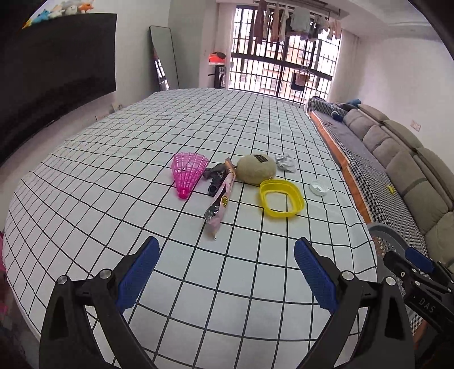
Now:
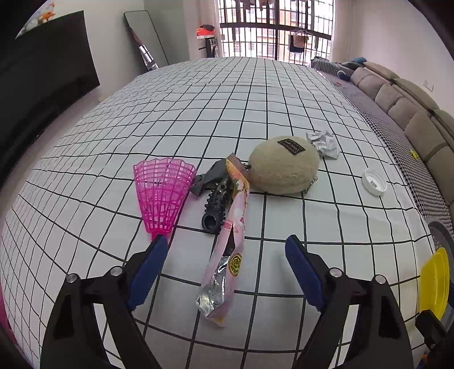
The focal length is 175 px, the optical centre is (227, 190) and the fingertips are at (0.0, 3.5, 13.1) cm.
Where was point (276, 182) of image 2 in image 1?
[249, 174]
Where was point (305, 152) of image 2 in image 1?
[267, 162]
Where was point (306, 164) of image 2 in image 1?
[266, 167]
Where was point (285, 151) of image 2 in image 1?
[256, 160]
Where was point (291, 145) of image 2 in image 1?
[260, 158]
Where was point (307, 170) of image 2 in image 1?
[266, 170]
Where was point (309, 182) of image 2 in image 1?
[268, 178]
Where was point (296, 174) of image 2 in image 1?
[260, 171]
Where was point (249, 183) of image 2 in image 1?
[235, 175]
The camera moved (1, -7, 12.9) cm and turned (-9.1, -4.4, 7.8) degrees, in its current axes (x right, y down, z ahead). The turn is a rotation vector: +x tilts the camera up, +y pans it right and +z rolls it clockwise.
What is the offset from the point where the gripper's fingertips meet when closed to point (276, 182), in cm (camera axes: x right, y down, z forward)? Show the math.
Same point in image 1: (249, 174)
Lens distortion: small
Without the rotation = (249, 174) rotated by (9.1, 4.4, -7.8) degrees = (259, 141)
Disparity in y = 141 - 182 = -41 px
Pixels from centre = 141 - 190 = -49 px
Depth = (focal length · move down - pixels from centre · move ahead) / disparity = (175 · (-7) - (-49) · 12.9) / (-41) = (-1225 - (-632.1)) / (-41) = -592.9 / (-41) = 14.5 cm
Right of the camera = (x - centre x) · depth / focal length = (276 - 227) · 14.5 / 175 = 4.1 cm
Down from the camera = (y - centre y) · depth / focal length = (182 - 190) · 14.5 / 175 = -0.7 cm
From the fingertips = (right, down, depth) - fingertips = (4.1, -0.7, 14.5) - (0.0, 3.5, 13.1) = (4.1, -4.2, 1.4) cm
Would closing now pinch that exact spot? no
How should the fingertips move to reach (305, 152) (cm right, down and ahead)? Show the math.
Same point in image 1: (267, 162)
Lens distortion: too large to triangulate
Depth ≈ 14.6 cm
Right of the camera ≈ 7.1 cm
Down from the camera ≈ -3.4 cm
From the fingertips = (right, down, depth) - fingertips = (7.1, -3.4, 14.6) - (0.0, 3.5, 13.1) = (7.1, -6.9, 1.5) cm
Would closing now pinch that exact spot? no
